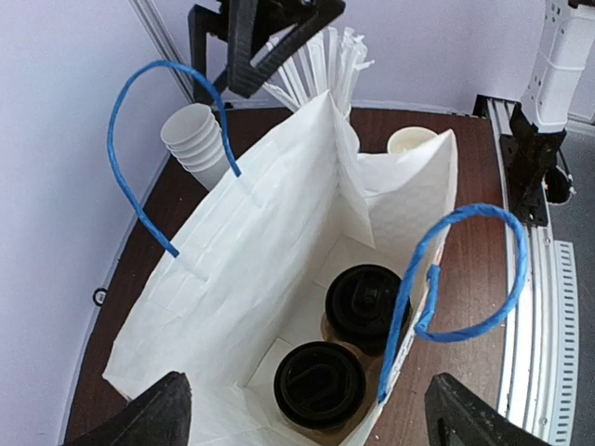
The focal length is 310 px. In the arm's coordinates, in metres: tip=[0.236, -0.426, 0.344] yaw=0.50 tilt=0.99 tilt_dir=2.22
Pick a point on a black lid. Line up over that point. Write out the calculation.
Black lid: at (321, 376)
Spot straight below the gripper: (355, 399)
Gap right in the image ≈ -0.031 m
Gap up in the image ≈ 0.023 m
Image right, in the arm's axes = (cos(yaw), sin(yaw)) = (cos(0.50), sin(0.50)) = (0.878, 0.479)
Image up, in the arm's axes = (-sin(yaw), cos(yaw)) = (-0.479, 0.878)
Move = gap right × image right + gap up × image up = -0.031 × (0.878, 0.479) + 0.023 × (-0.479, 0.878) = (-0.038, 0.005) m
New position = tip + move = (0.236, -0.426) + (-0.038, 0.005) = (0.198, -0.421) m
Distance to move = √((-0.038)² + 0.005²) = 0.038 m
Lined up before moving (within 0.02 m)? 0.038 ≥ 0.02, so no
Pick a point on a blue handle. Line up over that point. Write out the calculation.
Blue handle: at (201, 79)
Spot straight below the gripper: (355, 399)
Gap right in the image ≈ -0.072 m
Gap up in the image ≈ 0.185 m
Image right, in the arm's axes = (cos(yaw), sin(yaw)) = (cos(0.50), sin(0.50)) = (0.878, 0.479)
Image up, in the arm's axes = (-sin(yaw), cos(yaw)) = (-0.479, 0.878)
Move = gap right × image right + gap up × image up = -0.072 × (0.878, 0.479) + 0.185 × (-0.479, 0.878) = (-0.152, 0.128) m
New position = tip + move = (0.236, -0.426) + (-0.152, 0.128) = (0.084, -0.298) m
Distance to move = √((-0.152)² + 0.128²) = 0.199 m
Lined up before moving (within 0.02 m)? 0.199 ≥ 0.02, so no
